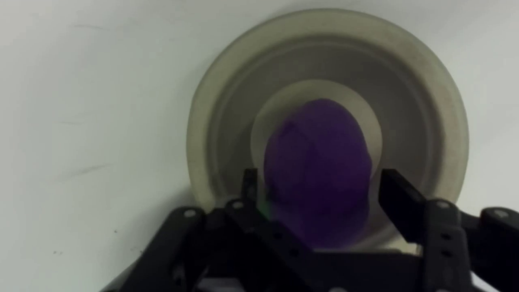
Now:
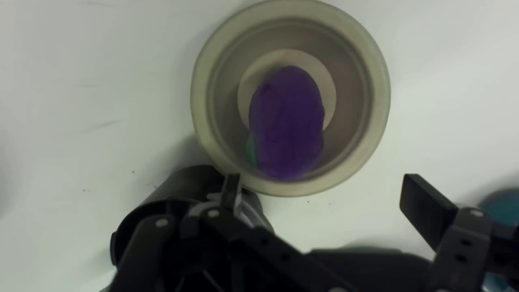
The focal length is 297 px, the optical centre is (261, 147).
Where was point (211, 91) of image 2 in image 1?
[213, 131]
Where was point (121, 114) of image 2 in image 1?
[105, 159]
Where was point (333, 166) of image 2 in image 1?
[383, 240]
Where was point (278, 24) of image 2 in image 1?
[306, 44]
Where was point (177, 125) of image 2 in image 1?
[173, 174]
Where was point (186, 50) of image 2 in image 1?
[188, 80]
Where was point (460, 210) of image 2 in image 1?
on the gripper
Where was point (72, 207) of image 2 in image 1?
[38, 275]
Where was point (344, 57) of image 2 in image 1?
[396, 87]
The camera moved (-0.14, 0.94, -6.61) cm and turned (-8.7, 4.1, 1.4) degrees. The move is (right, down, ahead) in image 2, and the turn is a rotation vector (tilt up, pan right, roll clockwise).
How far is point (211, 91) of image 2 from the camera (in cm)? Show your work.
Match in image 1: (213, 131)
Lens distortion: small
Without the rotation = (213, 131) rotated by (8.7, -4.1, -1.4) degrees = (189, 86)
Shift in x = 189 - 211 = -22 px
Pixels from centre = 189 - 261 = -72 px
Depth = (focal length × move right - pixels from centre × move ahead) / shift = (297 × (-0.14) - (-72) × (-6.61)) / (-22) = (-41.58 - 475.92) / (-22) = -517.5 / (-22) = 23.5 cm
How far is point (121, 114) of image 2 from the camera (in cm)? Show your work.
Match in image 1: (105, 159)
Lens distortion: small
Without the rotation = (105, 159) rotated by (8.7, -4.1, -1.4) degrees = (76, 118)
Shift in x = 76 - 121 = -45 px
Pixels from centre = 76 - 261 = -185 px
Depth = (focal length × move right - pixels from centre × move ahead) / shift = (297 × (-0.14) - (-185) × (-6.61)) / (-45) = (-41.58 - 1222.85) / (-45) = -1264.43 / (-45) = 28.1 cm
